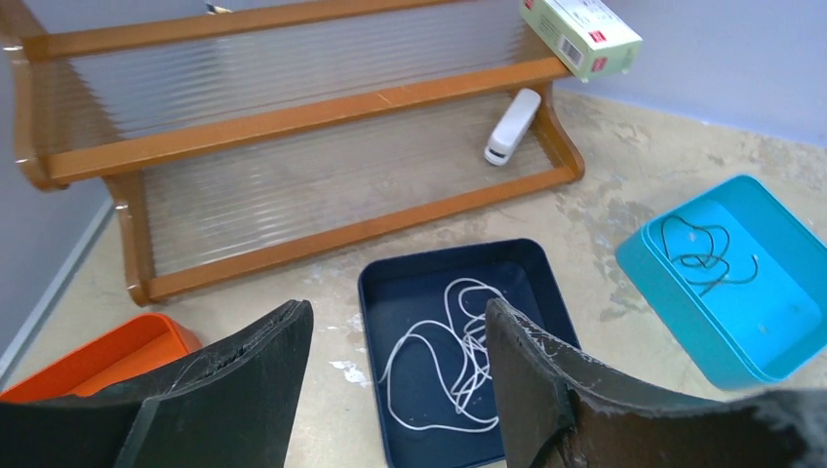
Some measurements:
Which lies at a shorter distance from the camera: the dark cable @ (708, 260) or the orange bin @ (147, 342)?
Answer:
The orange bin is the nearer one.
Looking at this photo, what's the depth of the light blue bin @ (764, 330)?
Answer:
The depth is 18.0in.
